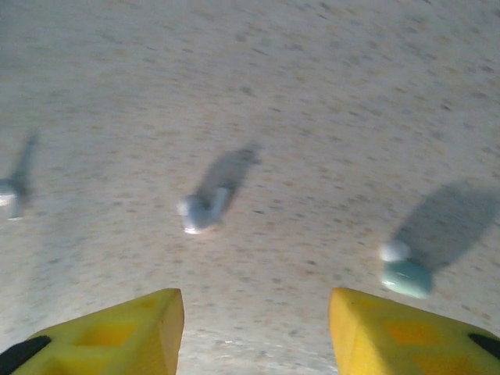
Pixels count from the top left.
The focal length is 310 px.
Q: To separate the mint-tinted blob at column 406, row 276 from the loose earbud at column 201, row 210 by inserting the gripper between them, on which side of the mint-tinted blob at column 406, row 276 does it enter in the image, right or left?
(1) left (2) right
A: 1
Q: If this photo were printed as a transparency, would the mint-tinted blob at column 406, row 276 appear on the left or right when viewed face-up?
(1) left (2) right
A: 2
